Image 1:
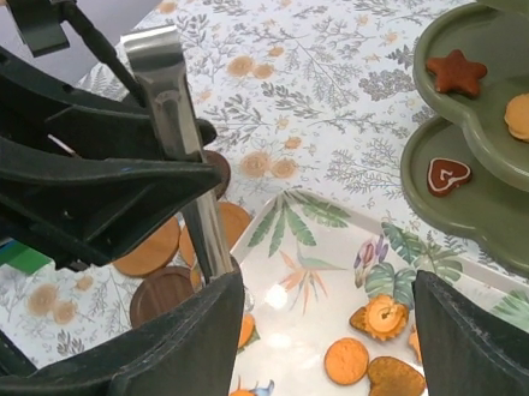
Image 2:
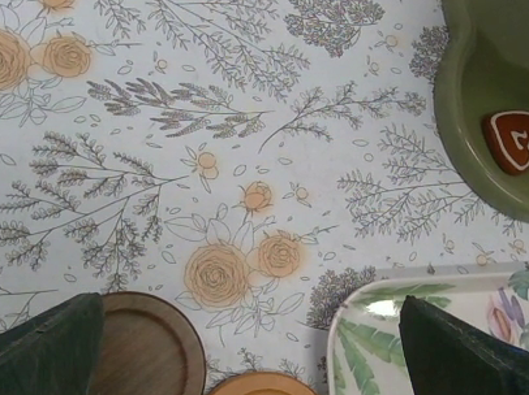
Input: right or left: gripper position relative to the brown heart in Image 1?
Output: left
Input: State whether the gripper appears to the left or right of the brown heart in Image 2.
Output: left
